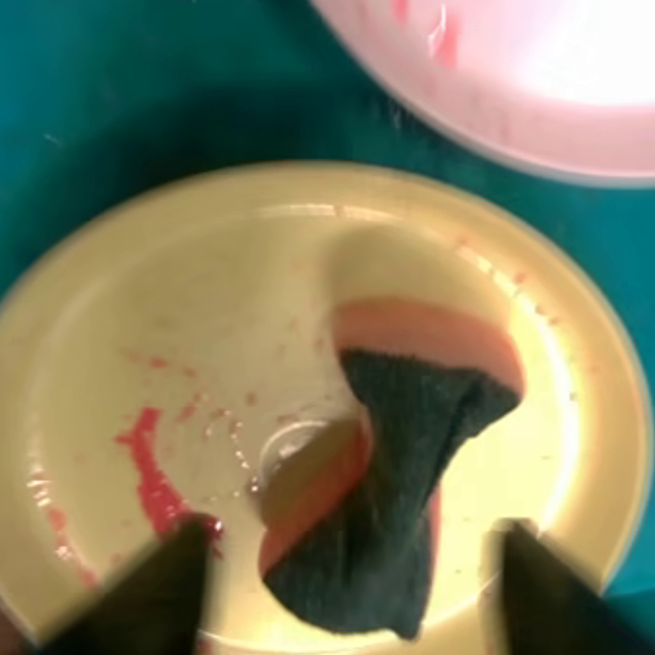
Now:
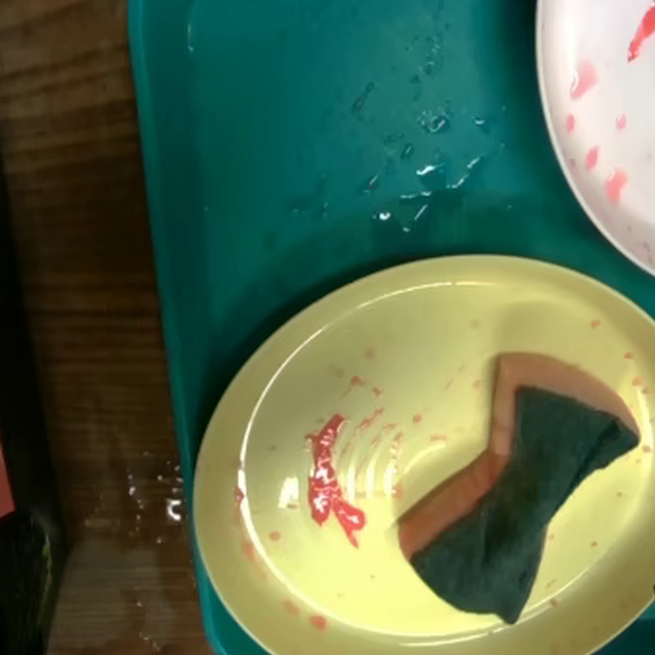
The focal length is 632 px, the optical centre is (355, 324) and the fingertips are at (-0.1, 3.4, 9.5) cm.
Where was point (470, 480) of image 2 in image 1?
[333, 469]
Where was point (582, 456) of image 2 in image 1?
[440, 432]
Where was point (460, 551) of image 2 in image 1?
[318, 566]
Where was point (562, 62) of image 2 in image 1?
out of view
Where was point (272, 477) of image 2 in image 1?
[90, 493]
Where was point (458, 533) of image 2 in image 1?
[315, 543]
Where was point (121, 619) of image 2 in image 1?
out of view
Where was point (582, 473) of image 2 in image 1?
[447, 452]
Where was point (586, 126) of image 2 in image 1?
out of view
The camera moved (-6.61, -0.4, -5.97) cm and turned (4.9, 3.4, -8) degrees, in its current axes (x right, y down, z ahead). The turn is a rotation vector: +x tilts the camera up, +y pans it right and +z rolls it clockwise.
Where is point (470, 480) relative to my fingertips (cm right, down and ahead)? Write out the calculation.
Same point in image 1: (333, 469)
Lens distortion: small
Corrected for the turn = (333, 469) rotated by (-4.9, -3.4, 8) degrees = (270, 521)
Disparity in x = 270 - 470 = -200 px
Pixels from centre = 270 - 355 = -85 px
Depth = (focal length * move right - pixels from centre * move ahead) / disparity = (632 * (-6.61) - (-85) * (-5.97)) / (-200) = (-4177.52 - 507.45) / (-200) = -4684.97 / (-200) = 23.4 cm
Right of the camera = (x - centre x) * depth / focal length = (470 - 355) * 23.4 / 632 = 4.3 cm
Down from the camera = (y - centre y) * depth / focal length = (480 - 324) * 23.4 / 632 = 5.8 cm
Offset = (right, down, depth) - fingertips = (4.3, 5.8, 23.4) - (-0.1, 3.4, 9.5) = (4.4, 2.4, 13.9) cm
Between the fingers? no
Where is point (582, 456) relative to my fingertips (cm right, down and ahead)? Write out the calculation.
Same point in image 1: (440, 432)
Lens distortion: small
Corrected for the turn = (440, 432) rotated by (-4.9, -3.4, 8) degrees = (384, 496)
Disparity in x = 384 - 582 = -198 px
Pixels from centre = 384 - 355 = 29 px
Depth = (focal length * move right - pixels from centre * move ahead) / disparity = (632 * (-6.61) - 29 * (-5.97)) / (-198) = (-4177.52 - (-173.13)) / (-198) = -4004.39 / (-198) = 20.2 cm
Right of the camera = (x - centre x) * depth / focal length = (582 - 355) * 20.2 / 632 = 7.3 cm
Down from the camera = (y - centre y) * depth / focal length = (456 - 324) * 20.2 / 632 = 4.2 cm
Offset = (right, down, depth) - fingertips = (7.3, 4.2, 20.2) - (-0.1, 3.4, 9.5) = (7.4, 0.8, 10.7) cm
Between the fingers? no
